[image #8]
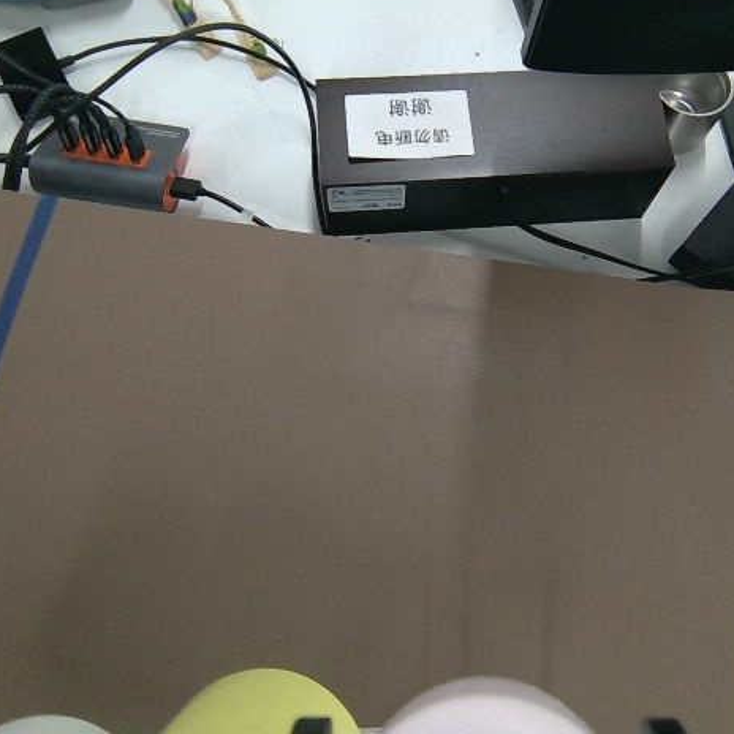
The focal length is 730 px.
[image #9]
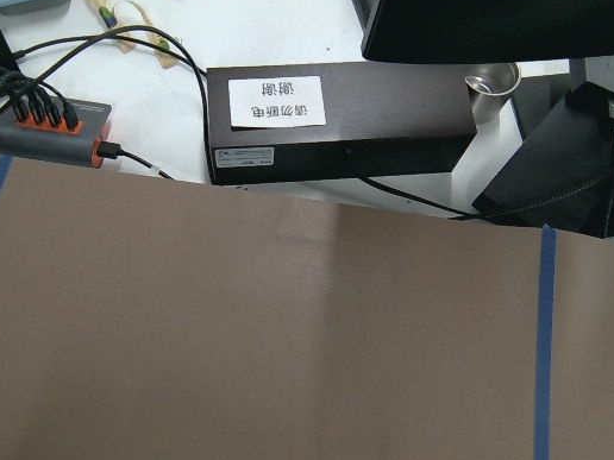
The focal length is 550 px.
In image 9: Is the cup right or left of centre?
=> right
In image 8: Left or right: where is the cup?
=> right
